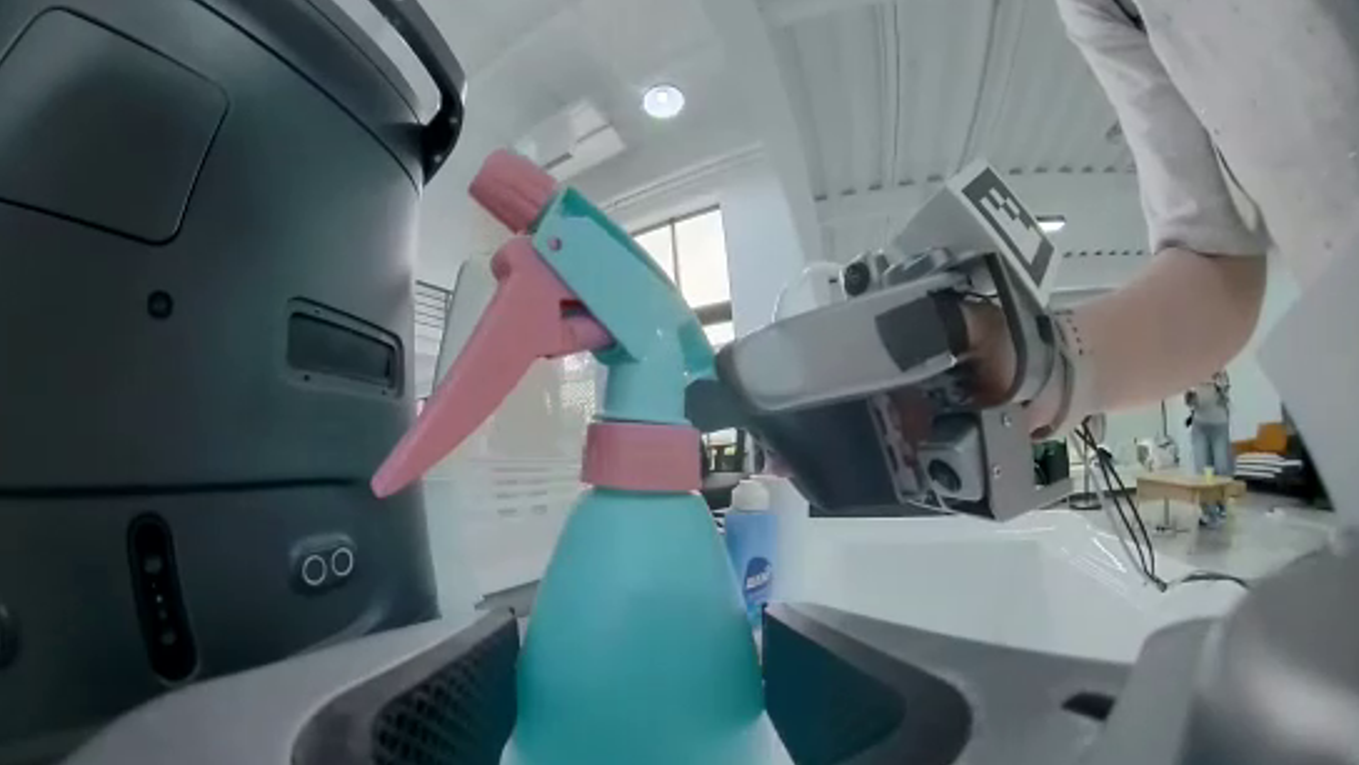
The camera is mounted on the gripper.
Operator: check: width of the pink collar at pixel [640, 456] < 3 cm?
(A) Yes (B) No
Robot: A
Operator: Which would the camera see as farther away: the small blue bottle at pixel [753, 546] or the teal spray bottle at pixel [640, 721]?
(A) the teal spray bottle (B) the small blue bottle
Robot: B
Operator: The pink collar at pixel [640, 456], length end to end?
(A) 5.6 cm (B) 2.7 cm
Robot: B
